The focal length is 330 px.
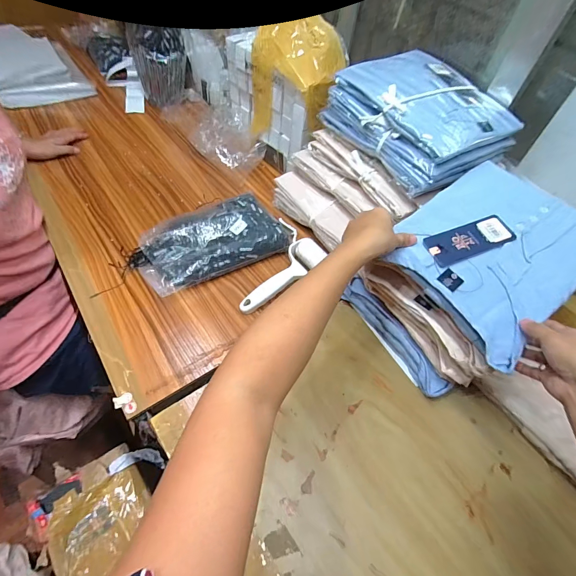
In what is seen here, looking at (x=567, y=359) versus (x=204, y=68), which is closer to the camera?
(x=567, y=359)

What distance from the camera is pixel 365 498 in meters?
0.40

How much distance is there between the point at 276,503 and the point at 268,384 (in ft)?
0.70

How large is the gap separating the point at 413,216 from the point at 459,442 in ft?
1.05

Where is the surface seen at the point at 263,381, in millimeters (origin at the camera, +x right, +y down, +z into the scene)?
(-20, 77, 266)

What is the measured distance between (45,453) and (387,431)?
106.9 cm

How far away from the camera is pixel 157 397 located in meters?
0.46

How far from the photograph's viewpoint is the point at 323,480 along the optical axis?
0.41 m

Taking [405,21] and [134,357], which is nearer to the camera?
[134,357]

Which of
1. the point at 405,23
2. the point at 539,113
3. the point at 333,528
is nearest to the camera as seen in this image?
the point at 333,528

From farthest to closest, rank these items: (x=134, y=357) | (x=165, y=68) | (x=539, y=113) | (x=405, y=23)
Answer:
(x=165, y=68) > (x=405, y=23) > (x=539, y=113) > (x=134, y=357)

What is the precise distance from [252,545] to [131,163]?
78.5cm

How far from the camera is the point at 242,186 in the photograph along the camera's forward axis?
0.75 m

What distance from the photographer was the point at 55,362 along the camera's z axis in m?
0.60

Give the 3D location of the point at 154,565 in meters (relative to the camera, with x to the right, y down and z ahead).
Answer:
(-0.061, 0.126, 0.148)

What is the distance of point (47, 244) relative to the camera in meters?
0.60

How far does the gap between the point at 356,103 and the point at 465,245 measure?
30.4 centimetres

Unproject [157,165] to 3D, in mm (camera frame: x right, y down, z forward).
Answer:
(-312, -293, 779)

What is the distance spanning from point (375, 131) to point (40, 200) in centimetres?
67.3

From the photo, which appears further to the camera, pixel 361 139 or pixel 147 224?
pixel 147 224

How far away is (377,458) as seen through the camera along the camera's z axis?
434mm

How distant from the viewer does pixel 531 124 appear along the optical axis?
56.8 cm

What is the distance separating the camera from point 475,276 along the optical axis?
0.40 metres
